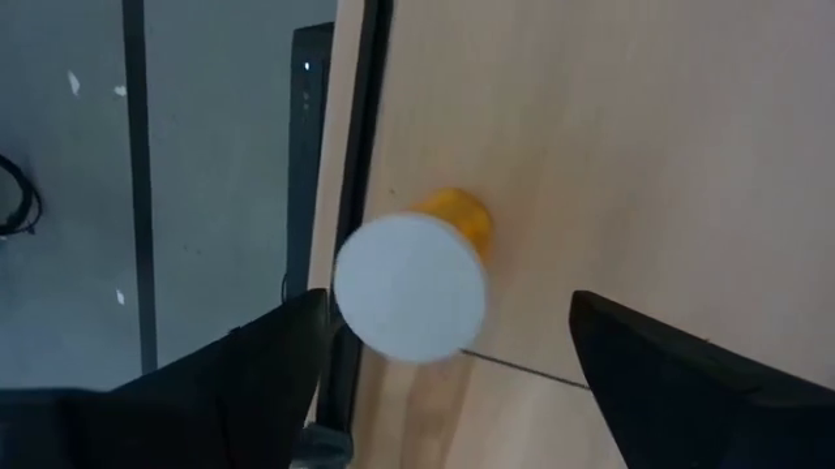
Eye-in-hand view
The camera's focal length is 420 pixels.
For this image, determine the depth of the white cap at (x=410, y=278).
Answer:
0.115 m
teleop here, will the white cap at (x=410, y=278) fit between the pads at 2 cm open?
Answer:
no
